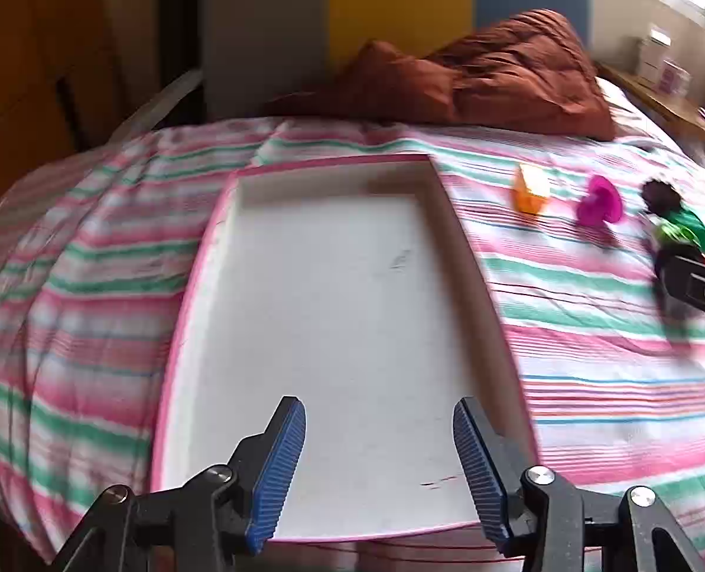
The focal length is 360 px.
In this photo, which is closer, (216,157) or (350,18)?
(216,157)

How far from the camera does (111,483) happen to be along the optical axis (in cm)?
16.0

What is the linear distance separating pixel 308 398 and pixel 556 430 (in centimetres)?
14.3

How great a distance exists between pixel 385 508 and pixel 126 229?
1.127ft

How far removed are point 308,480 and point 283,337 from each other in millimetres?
90

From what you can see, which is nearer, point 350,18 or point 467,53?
point 467,53

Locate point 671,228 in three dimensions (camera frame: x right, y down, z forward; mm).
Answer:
(328, -67, 267)

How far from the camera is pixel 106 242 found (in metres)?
0.311

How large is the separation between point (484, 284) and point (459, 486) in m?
0.123

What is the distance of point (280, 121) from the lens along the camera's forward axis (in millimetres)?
439

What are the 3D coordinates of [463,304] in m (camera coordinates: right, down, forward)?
(0.072, 0.012, 0.231)

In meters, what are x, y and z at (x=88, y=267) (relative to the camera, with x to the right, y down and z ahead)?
(-0.262, -0.023, 0.291)

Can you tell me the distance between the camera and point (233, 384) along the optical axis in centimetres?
20.2

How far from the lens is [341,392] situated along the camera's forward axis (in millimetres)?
196

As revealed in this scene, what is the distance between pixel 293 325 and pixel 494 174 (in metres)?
0.259

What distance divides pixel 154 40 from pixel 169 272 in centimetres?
102.4

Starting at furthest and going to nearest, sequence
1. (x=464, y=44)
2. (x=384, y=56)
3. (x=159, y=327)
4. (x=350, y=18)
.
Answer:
(x=350, y=18) > (x=464, y=44) > (x=384, y=56) > (x=159, y=327)

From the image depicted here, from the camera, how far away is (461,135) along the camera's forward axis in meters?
0.406

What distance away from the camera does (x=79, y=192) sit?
1.254 feet

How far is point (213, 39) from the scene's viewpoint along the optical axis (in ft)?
2.540

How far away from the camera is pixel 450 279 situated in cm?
24.6

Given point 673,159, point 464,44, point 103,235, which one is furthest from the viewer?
point 464,44

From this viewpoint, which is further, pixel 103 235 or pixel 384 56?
pixel 384 56
